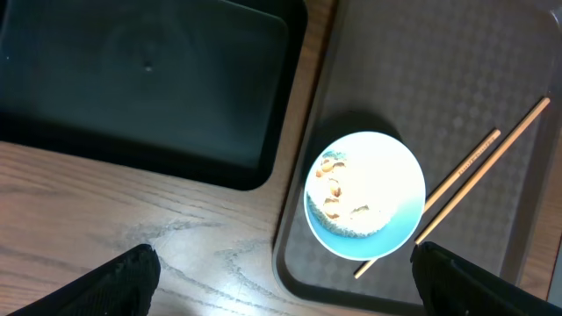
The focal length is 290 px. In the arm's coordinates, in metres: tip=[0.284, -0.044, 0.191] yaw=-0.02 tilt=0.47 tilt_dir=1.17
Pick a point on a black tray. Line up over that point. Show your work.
Black tray: pixel (442, 67)
Going straight down, the gripper lands at: (246, 189)
Error right in the picture: about 0.220 m
Error up in the picture: about 0.135 m
Picture right, in the arm's axes = (cos(yaw), sin(yaw)) = (cos(-0.02), sin(-0.02)) = (1.000, -0.020)
Picture up, in the arm's axes = (-sin(yaw), cos(yaw)) = (0.020, 1.000)
Move = error right * picture right + error up * picture up = 0.220 * (1.000, -0.020) + 0.135 * (0.020, 1.000) = (0.223, 0.131) m
Goal = tip + move = (0.284, -0.044) + (0.223, 0.131) = (0.507, 0.087) m
Length of the move = sqrt(0.223^2 + 0.131^2) = 0.259 m
Lined up before the move (within 0.02 m)? 0.259 >= 0.02, so no
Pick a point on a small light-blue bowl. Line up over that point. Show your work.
Small light-blue bowl: pixel (397, 169)
Going straight down, the gripper lands at: (246, 189)
Error right in the picture: about 0.151 m
Error up in the picture: about 0.020 m
Picture right, in the arm's axes = (cos(yaw), sin(yaw)) = (cos(-0.02), sin(-0.02)) = (1.000, -0.020)
Picture up, in the arm's axes = (-sin(yaw), cos(yaw)) = (0.020, 1.000)
Move = error right * picture right + error up * picture up = 0.151 * (1.000, -0.020) + 0.020 * (0.020, 1.000) = (0.151, 0.017) m
Goal = tip + move = (0.284, -0.044) + (0.151, 0.017) = (0.435, -0.027) m
Length of the move = sqrt(0.151^2 + 0.017^2) = 0.152 m
Lined up before the move (within 0.02 m)? 0.152 >= 0.02, so no
